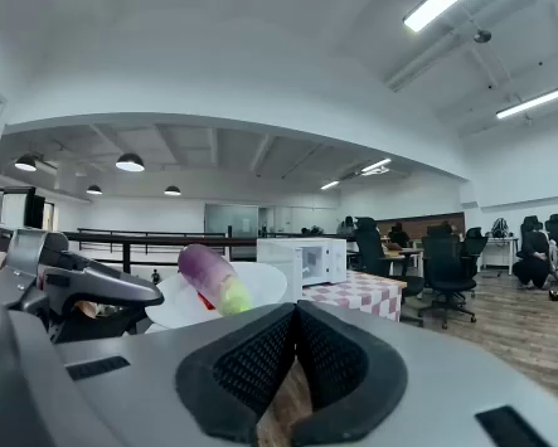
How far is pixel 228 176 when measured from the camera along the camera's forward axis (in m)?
5.686

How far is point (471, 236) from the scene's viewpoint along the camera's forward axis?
2054 millimetres

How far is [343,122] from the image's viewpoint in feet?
7.214

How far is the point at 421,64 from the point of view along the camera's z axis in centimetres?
183.8

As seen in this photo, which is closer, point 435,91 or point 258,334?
point 258,334

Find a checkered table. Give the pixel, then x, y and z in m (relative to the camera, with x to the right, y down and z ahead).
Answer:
[359, 296], at (0.372, 0.350, 0.825)

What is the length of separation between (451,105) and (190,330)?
4.739 metres

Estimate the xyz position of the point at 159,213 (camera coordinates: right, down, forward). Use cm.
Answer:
(-349.4, -25.0, 516.1)

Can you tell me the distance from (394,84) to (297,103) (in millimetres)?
1971

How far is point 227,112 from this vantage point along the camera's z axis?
1.773 m

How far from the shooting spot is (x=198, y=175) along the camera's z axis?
5.451m

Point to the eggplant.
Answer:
(209, 276)

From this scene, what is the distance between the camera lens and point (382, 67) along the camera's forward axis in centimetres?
219.6

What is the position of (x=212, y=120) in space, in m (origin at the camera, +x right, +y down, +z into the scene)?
(-0.714, -1.060, 1.787)

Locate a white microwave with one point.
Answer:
(304,261)

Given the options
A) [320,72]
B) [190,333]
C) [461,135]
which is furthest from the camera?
[461,135]

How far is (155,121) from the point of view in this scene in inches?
66.92

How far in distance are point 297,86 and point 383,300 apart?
2416 mm

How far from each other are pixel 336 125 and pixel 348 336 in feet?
8.423
